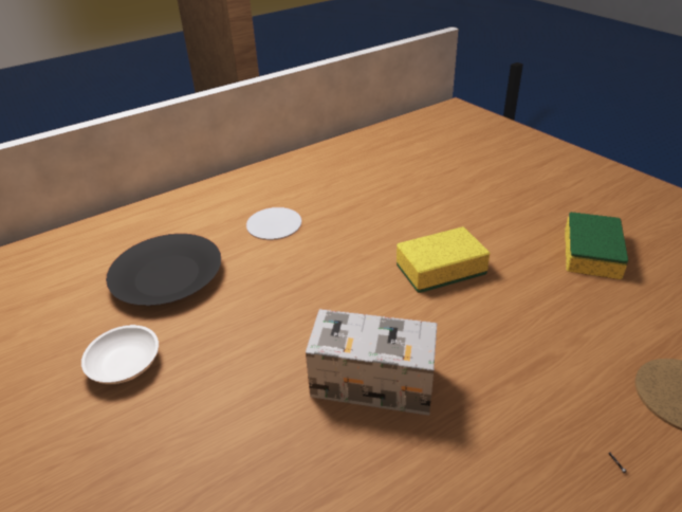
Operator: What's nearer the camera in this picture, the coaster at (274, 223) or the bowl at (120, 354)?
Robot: bowl
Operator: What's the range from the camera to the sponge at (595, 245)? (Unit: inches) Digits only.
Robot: 30
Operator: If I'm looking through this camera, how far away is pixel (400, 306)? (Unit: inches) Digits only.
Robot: 29
